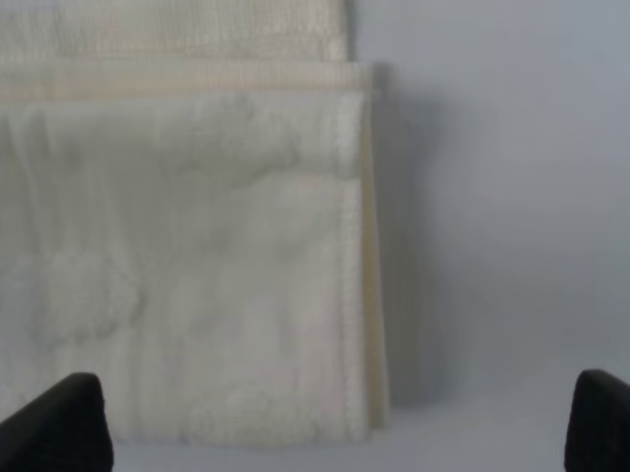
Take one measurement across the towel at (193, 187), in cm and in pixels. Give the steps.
Actual size ≈ 13.6 cm
Edge pixels: (193, 30), (193, 442)
Size in the image = 442 - 30 = 412 px
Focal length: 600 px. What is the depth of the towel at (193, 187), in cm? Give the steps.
Depth = focal length * actual size / size in the image = 600 * 13.6 / 412 = 19.8 cm
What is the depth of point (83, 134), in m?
0.188
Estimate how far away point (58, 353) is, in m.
0.214
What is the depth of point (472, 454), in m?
0.213
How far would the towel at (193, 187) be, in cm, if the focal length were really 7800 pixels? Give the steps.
Depth = focal length * actual size / size in the image = 7800 * 13.6 / 412 = 257.5 cm
